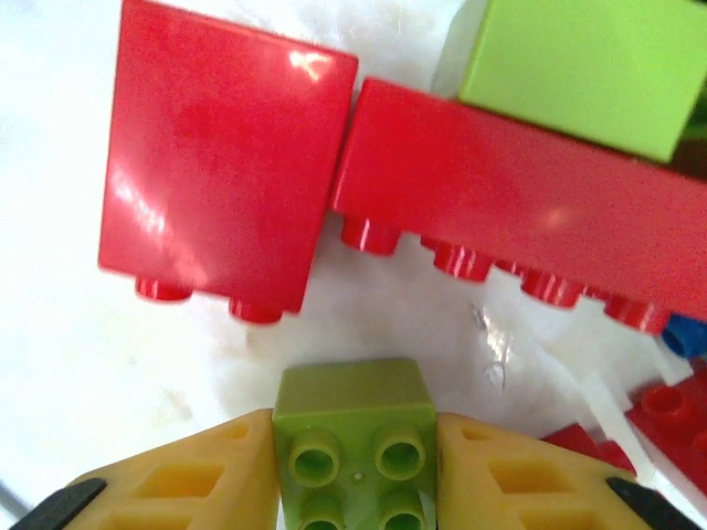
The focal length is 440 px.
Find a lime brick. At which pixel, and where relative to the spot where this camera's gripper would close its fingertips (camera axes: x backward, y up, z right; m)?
[354, 425], offset (0.011, 0.006, -0.001)

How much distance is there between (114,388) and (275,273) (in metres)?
0.068

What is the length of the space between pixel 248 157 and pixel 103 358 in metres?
0.073

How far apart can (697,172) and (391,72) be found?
0.056 m

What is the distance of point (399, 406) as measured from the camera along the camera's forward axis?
0.268ft

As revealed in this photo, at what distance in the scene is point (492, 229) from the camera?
0.063m

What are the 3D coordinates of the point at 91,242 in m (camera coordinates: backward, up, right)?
(-0.096, 0.006, -0.059)

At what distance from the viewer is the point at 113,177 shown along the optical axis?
2.44 inches

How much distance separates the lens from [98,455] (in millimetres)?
111

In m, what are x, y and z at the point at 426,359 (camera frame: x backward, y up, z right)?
(-0.104, -0.021, 0.017)

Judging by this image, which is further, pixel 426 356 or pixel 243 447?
pixel 426 356

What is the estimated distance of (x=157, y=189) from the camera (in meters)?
0.062

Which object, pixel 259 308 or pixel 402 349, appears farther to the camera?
pixel 402 349

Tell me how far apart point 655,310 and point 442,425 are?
4.1 centimetres

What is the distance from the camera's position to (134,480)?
0.063 m

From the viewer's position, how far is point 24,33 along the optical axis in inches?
3.34

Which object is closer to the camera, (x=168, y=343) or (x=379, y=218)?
(x=379, y=218)

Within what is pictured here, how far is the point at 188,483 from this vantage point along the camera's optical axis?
0.071m
